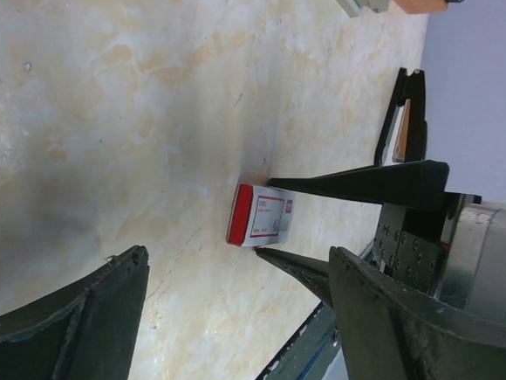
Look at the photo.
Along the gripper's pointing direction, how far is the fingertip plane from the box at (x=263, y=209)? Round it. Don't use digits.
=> seven centimetres
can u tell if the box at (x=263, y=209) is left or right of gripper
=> right
